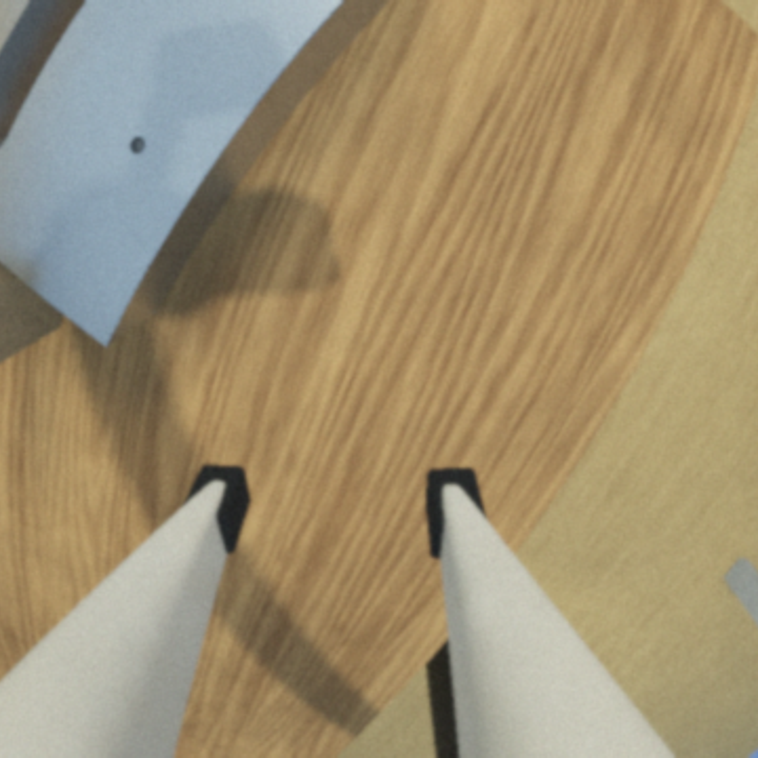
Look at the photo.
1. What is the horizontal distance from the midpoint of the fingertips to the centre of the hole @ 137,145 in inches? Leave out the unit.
4.3
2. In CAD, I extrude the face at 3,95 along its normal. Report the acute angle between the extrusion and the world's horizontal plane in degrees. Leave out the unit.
0
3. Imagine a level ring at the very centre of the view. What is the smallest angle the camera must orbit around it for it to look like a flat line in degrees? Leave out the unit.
67
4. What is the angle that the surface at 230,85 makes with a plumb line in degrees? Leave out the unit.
90
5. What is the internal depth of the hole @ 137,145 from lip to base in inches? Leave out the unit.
0.2
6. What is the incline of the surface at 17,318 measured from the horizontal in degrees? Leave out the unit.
90
